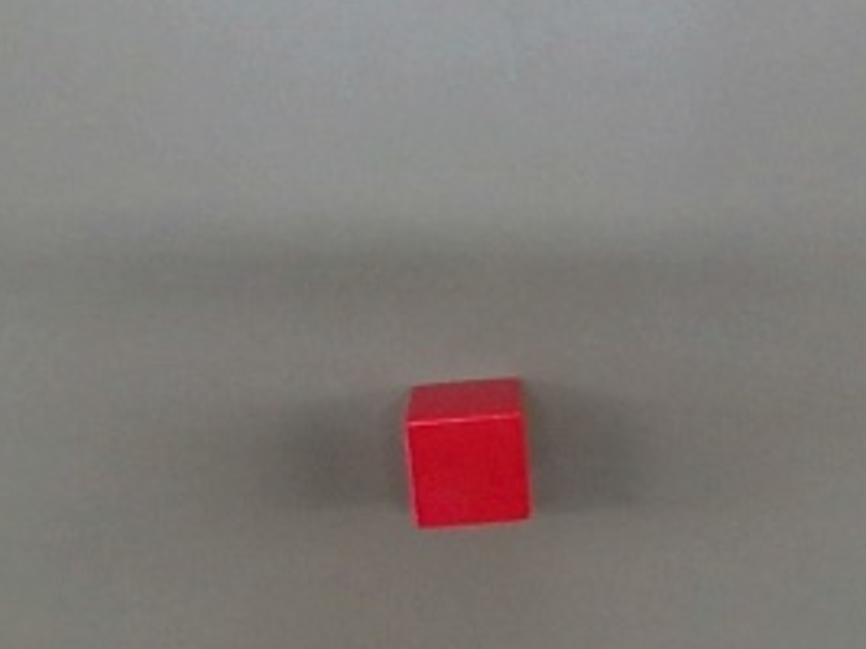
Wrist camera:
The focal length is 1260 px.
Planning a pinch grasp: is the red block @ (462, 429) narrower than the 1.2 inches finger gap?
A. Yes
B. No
B.

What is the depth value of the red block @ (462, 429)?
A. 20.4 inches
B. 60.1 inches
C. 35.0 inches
A.

